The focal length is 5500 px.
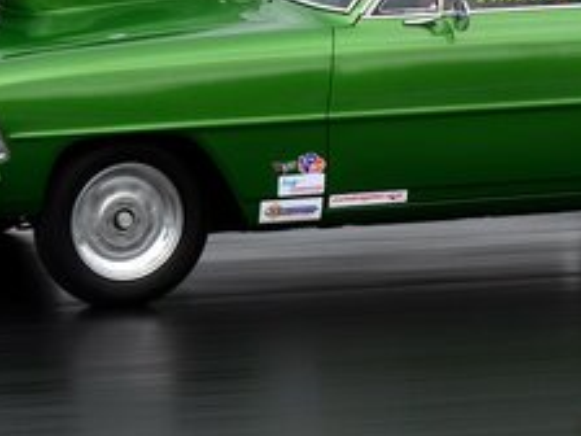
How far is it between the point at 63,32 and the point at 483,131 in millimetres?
1519

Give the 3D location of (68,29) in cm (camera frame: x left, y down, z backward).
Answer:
(77, -65, -1909)

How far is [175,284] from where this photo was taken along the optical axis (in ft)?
63.2

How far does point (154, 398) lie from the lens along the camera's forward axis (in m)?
17.6

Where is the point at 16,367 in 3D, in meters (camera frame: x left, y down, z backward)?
(0.90, 0.49, -18.16)

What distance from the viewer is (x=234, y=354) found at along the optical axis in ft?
61.0

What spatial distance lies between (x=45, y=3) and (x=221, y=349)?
4.96 ft

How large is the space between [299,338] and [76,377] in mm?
1255

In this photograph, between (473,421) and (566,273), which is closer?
(473,421)

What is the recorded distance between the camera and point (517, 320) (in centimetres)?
1956

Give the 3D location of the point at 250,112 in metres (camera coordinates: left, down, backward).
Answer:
(0.14, -0.36, -18.77)

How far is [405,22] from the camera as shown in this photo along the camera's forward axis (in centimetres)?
1924

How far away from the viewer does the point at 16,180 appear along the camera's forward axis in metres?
18.4

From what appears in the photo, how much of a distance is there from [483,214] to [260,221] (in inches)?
37.2

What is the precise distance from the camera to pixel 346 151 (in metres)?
19.0

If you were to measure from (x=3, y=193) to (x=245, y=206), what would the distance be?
98 cm

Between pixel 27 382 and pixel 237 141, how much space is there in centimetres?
139

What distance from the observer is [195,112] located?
1868 cm

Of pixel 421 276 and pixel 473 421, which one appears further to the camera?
pixel 421 276

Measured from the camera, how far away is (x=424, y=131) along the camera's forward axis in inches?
753
